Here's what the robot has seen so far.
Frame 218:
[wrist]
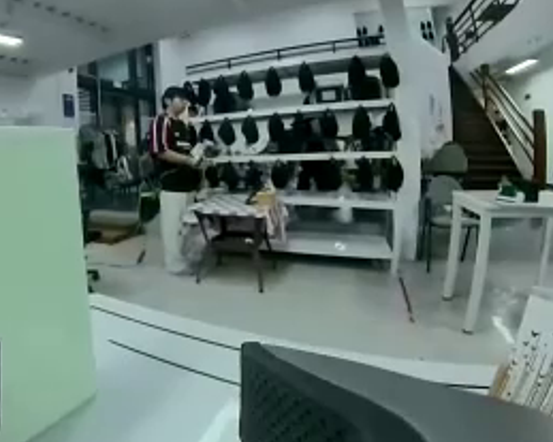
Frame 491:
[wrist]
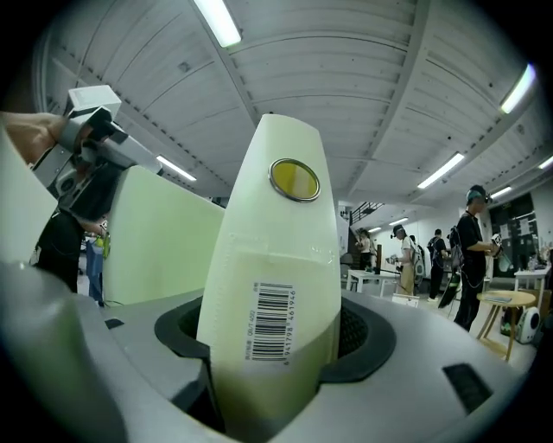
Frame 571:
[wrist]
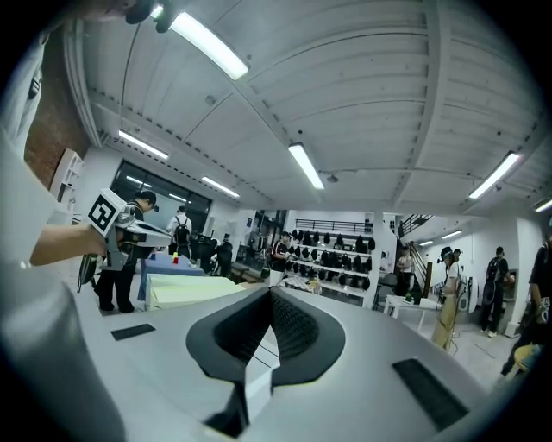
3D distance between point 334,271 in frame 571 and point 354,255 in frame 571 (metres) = 0.57
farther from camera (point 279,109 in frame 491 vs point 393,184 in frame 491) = point 393,184 in frame 491
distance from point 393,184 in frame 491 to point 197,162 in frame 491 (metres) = 5.12
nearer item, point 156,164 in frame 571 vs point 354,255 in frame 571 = point 354,255 in frame 571
